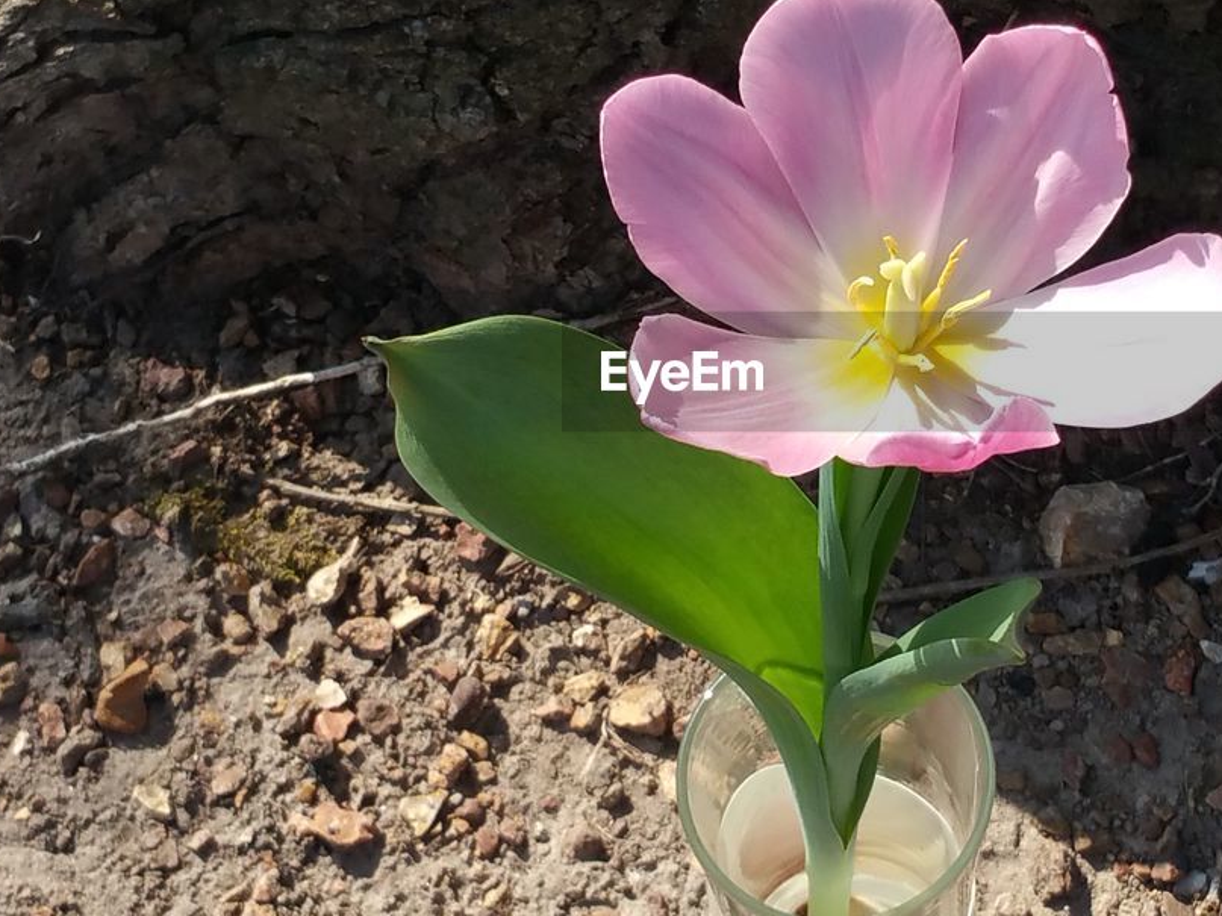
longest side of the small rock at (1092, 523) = 31 mm
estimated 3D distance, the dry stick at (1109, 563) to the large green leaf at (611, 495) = 222 mm
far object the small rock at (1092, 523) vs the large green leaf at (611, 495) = the small rock
